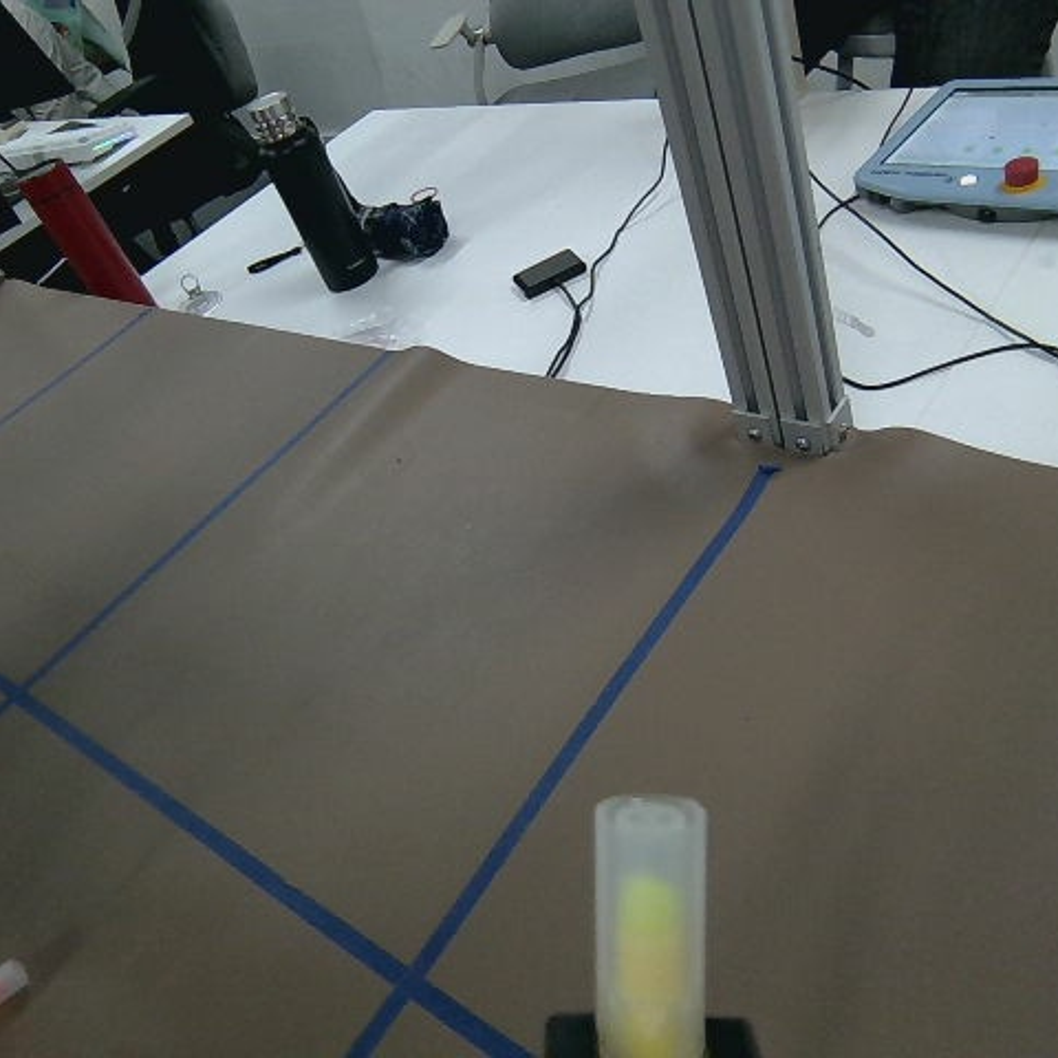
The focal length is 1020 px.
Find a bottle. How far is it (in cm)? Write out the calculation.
Location: (309, 186)
Opposite edges: (265, 96), (358, 283)
Span in pixels = √((358 - 265)² + (283 - 96)²) = 209 px
Physical span ≈ 23.0 cm
Depth = focal length × physical span / span in pixels = 1020 × 23.0 / 209 = 112.2 cm
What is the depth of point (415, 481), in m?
0.734
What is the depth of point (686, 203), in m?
0.542
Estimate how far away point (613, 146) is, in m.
1.322
